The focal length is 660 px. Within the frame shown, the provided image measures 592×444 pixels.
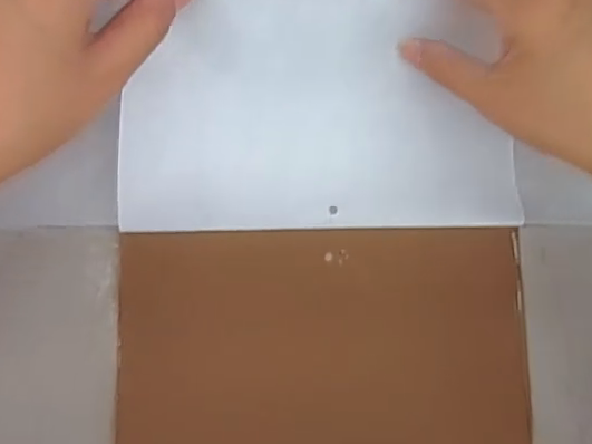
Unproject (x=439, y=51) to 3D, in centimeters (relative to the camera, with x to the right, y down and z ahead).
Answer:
(6.9, -8.1, 30.9)

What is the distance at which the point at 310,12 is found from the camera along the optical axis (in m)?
0.295

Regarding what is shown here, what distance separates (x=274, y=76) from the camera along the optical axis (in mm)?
304

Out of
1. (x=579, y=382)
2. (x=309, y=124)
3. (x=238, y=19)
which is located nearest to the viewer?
(x=238, y=19)

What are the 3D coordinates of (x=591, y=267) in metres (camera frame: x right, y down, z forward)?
(0.157, 0.023, 0.351)

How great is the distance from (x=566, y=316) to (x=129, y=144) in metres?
0.238

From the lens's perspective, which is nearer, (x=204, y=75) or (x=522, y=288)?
(x=204, y=75)

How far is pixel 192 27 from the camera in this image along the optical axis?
0.283 metres

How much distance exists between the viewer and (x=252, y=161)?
0.317 metres

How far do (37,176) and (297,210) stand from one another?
126mm

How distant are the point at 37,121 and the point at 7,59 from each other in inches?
0.95

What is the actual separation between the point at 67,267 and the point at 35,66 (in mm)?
129

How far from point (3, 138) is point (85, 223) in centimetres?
9.9

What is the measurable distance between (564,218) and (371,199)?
10.2 cm

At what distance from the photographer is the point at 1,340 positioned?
0.318 metres

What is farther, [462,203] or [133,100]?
[462,203]

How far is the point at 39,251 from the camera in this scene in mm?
319

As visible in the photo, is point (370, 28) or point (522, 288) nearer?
point (370, 28)

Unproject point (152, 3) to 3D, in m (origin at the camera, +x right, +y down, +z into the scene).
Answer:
(-0.056, -0.085, 0.250)

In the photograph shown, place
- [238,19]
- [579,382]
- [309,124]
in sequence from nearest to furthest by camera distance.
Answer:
[238,19] → [309,124] → [579,382]

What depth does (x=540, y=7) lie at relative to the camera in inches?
10.50

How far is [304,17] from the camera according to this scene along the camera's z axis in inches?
11.64

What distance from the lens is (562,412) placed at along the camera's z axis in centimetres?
34.5
